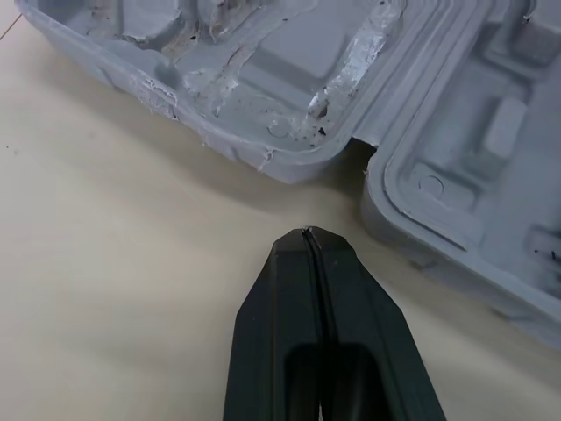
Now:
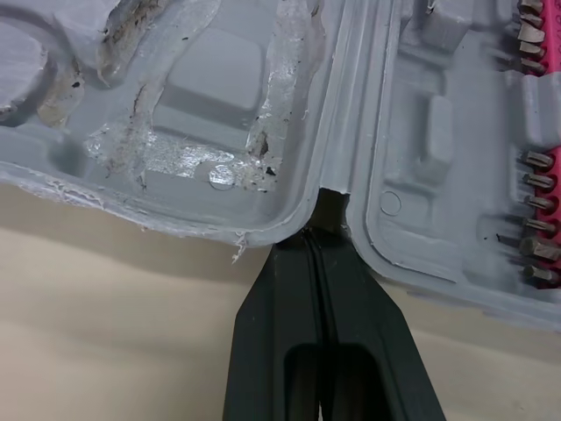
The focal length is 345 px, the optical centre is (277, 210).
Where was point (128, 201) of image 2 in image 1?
moved
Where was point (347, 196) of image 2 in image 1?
moved
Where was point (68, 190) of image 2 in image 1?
moved
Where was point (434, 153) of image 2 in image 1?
moved
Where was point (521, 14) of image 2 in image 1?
out of view
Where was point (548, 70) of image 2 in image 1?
out of view
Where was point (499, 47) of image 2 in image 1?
out of view
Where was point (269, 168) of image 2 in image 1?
moved
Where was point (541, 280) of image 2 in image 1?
out of view
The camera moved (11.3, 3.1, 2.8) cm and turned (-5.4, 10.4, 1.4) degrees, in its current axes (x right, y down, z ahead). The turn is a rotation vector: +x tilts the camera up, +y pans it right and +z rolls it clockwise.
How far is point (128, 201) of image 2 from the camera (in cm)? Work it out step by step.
Match in image 1: it moved, so can't triangulate
Depth: about 7.7 cm
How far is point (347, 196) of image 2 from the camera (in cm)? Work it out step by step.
Match in image 1: it moved, so can't triangulate
Depth: about 8.6 cm
